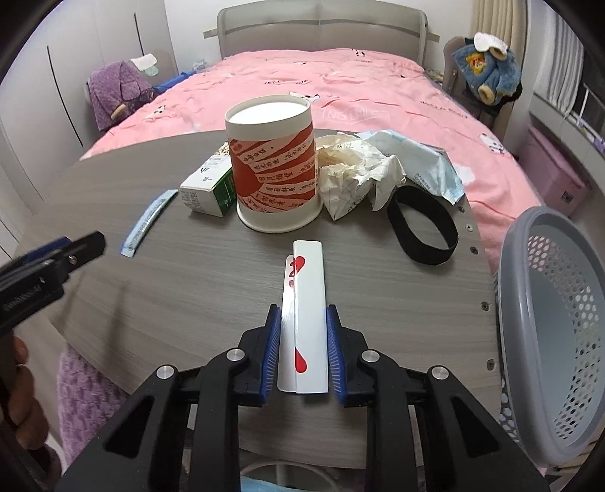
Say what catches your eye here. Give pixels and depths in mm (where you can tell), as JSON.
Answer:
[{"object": "basket", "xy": [556, 333]}, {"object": "table", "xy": [197, 288], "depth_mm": 143}, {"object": "cup", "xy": [275, 167], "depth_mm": 126}, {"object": "folded card", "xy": [304, 314], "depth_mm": 114}]

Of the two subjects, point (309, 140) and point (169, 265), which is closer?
point (309, 140)

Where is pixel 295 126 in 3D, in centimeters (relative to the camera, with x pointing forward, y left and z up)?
(11.2, 0.4, 6.9)

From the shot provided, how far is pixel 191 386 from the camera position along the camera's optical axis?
62 millimetres

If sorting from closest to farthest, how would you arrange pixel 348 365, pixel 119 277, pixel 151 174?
pixel 348 365 → pixel 119 277 → pixel 151 174

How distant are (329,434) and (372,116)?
0.480 m

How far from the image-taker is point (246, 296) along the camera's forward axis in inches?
5.45

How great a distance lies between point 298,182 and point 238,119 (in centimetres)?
5.4

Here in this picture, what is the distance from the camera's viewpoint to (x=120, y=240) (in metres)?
0.172

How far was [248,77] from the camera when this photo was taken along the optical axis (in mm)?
763

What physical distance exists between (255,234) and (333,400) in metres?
0.121

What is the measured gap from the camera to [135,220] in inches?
7.31

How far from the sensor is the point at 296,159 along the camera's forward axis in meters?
0.127

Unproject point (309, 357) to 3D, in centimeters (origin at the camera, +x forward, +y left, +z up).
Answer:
(10.3, -0.3, -5.0)

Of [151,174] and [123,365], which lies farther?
[151,174]

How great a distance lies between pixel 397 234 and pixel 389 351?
0.270 ft

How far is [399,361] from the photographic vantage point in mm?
111

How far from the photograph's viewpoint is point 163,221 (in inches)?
7.09
